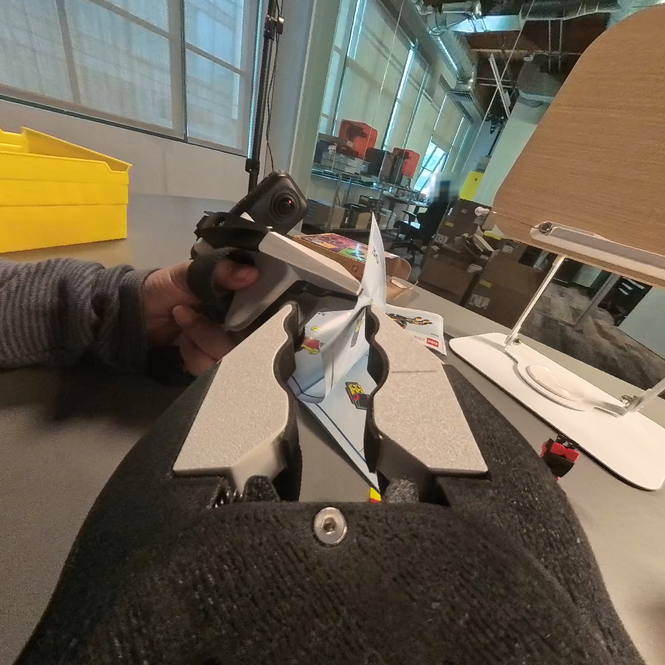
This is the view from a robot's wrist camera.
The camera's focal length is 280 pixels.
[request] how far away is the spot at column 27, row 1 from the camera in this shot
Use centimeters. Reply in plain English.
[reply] The spot at column 27, row 1 is at a depth of 168.3 centimeters.
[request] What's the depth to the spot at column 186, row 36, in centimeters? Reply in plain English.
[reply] The distance from the camera to the spot at column 186, row 36 is 232.8 centimeters.
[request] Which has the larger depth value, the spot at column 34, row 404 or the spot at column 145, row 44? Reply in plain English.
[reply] Of the spot at column 34, row 404 and the spot at column 145, row 44, the camera is farther from the spot at column 145, row 44.
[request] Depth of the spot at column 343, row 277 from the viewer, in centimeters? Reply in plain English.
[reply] From where the picture was taken, the spot at column 343, row 277 is about 13.7 centimeters away.
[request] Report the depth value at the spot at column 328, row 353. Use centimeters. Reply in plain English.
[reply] The distance from the camera to the spot at column 328, row 353 is 14.6 centimeters.
